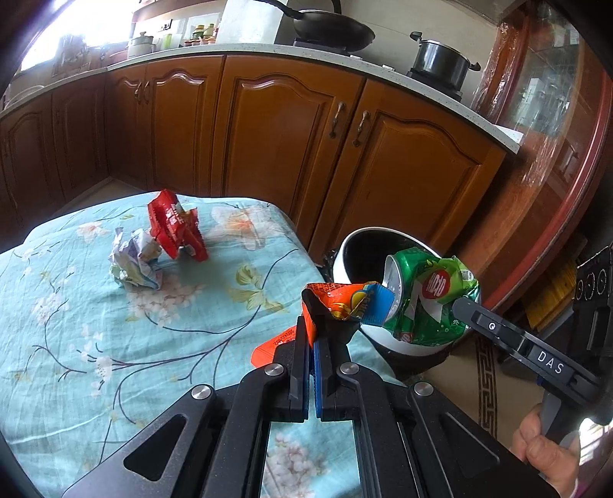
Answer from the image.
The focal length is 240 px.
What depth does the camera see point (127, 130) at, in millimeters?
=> 755mm, roughly.
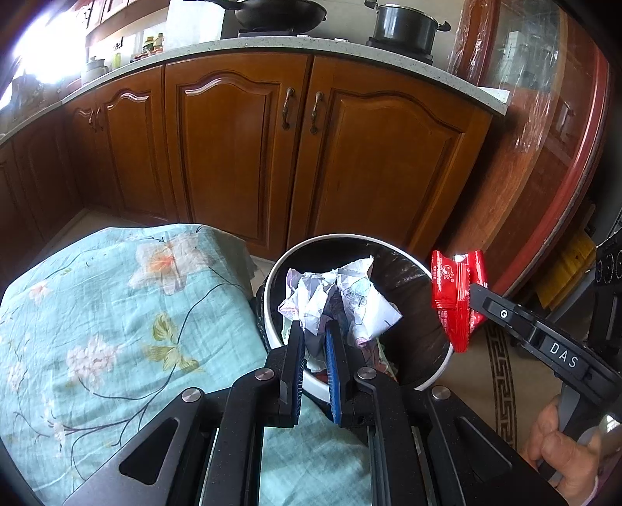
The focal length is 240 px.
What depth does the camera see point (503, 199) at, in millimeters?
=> 467mm, roughly.
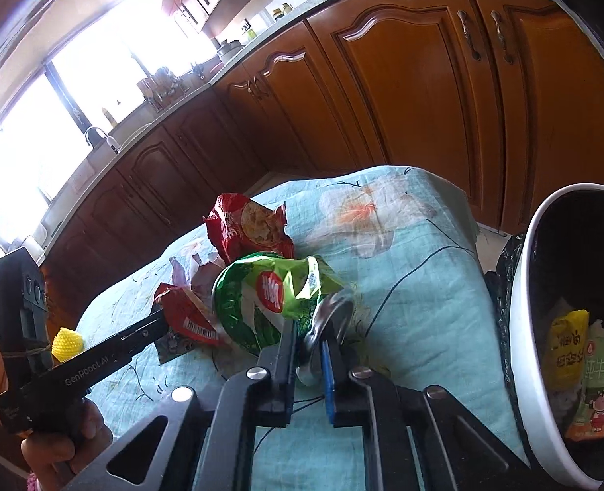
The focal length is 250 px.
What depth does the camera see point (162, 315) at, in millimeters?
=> 148mm, roughly.
